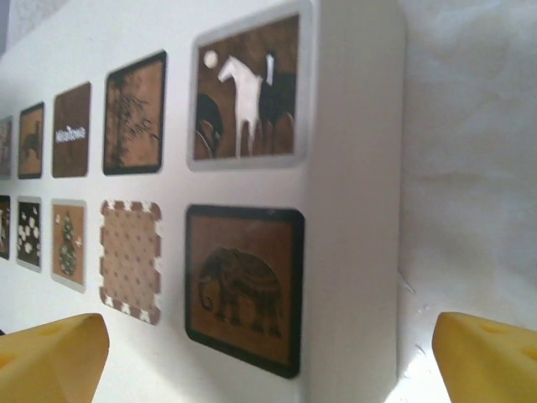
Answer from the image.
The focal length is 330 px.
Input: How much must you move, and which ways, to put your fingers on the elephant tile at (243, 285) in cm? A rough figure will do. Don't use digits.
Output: Left: one centimetre, up: two centimetres and back: zero centimetres
